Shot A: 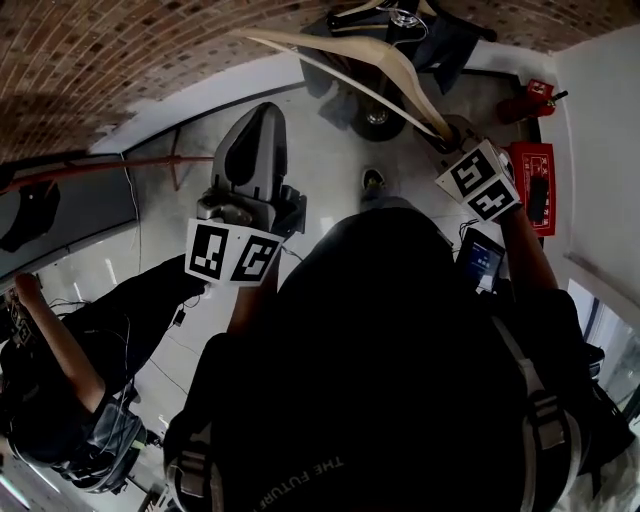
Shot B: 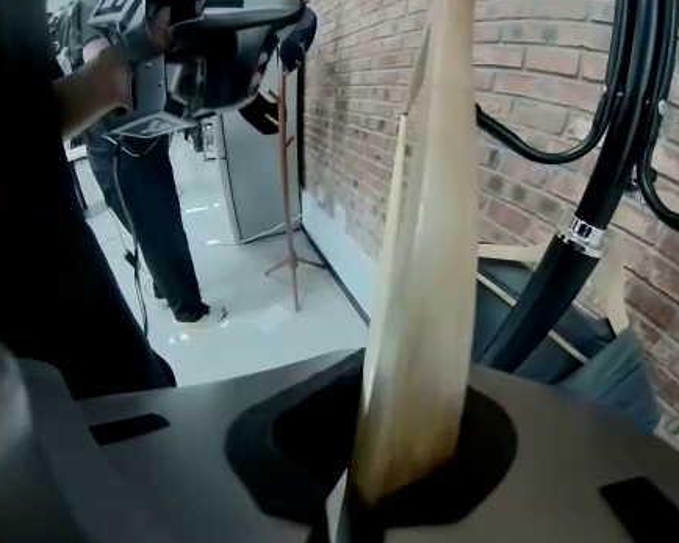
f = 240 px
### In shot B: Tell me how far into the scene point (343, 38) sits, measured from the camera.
0.783 m

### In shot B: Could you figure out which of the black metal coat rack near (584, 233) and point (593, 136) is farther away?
the black metal coat rack near (584, 233)

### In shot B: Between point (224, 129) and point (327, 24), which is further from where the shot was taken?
point (224, 129)

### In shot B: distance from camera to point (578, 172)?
0.275 m

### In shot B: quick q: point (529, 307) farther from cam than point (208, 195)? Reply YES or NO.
NO

